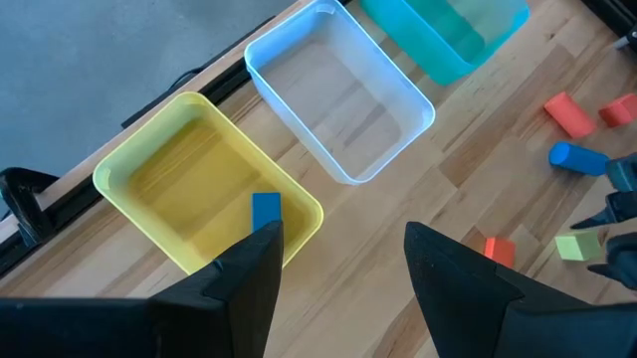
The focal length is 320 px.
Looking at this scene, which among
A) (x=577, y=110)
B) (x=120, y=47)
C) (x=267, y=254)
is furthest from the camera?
(x=120, y=47)

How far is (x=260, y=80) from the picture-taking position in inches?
12.97

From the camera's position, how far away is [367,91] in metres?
0.405

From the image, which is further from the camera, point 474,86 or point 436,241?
point 474,86

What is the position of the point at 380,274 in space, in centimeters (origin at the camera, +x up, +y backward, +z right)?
(-10.6, -36.8, 6.8)

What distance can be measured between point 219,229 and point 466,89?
36.0cm

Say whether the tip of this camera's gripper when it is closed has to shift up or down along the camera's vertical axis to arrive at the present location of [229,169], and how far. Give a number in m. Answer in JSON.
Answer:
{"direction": "up", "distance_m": 0.033}

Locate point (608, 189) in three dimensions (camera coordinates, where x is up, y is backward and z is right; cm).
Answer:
(-1.0, -43.2, 39.0)

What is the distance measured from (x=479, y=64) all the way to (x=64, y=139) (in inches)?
51.57

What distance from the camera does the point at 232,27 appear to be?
1.277m

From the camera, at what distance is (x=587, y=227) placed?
407 millimetres

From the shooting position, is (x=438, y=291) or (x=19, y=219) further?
(x=19, y=219)

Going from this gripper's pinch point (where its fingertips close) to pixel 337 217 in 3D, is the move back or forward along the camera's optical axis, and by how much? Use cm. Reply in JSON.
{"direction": "forward", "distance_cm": 26.3}

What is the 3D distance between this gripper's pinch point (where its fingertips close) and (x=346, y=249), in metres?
0.265

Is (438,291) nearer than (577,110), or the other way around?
(438,291)

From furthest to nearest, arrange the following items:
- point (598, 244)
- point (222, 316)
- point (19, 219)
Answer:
point (598, 244)
point (19, 219)
point (222, 316)

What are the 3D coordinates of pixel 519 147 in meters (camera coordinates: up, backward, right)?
(0.046, -0.424, 0.263)

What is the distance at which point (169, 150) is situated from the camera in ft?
1.152

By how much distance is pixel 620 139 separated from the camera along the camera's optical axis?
1.478ft

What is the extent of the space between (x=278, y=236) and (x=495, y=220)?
384mm

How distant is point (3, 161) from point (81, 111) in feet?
0.944

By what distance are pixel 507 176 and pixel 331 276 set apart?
0.260 metres

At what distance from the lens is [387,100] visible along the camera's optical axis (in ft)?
1.318

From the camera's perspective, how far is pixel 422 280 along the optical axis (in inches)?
3.65

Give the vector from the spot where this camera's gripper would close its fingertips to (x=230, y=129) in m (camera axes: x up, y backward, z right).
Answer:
(0.073, -0.225, -0.104)

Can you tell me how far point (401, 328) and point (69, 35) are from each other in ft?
4.898

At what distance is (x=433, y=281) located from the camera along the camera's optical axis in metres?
0.087
